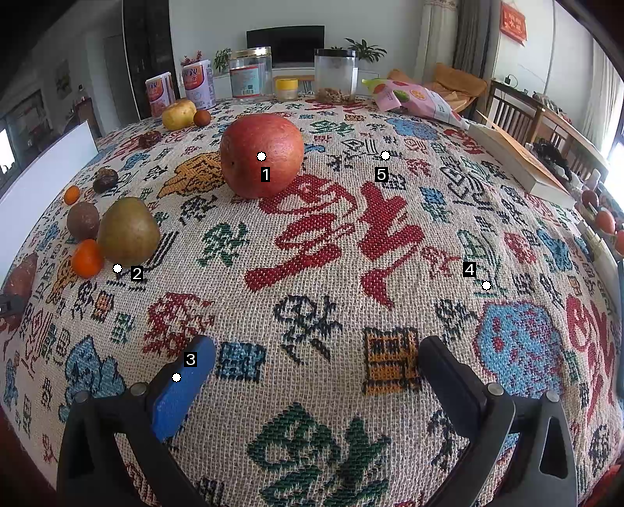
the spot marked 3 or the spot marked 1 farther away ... the spot marked 1
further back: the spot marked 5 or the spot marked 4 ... the spot marked 5
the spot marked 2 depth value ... 139 mm
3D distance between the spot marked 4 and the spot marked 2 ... 268 mm
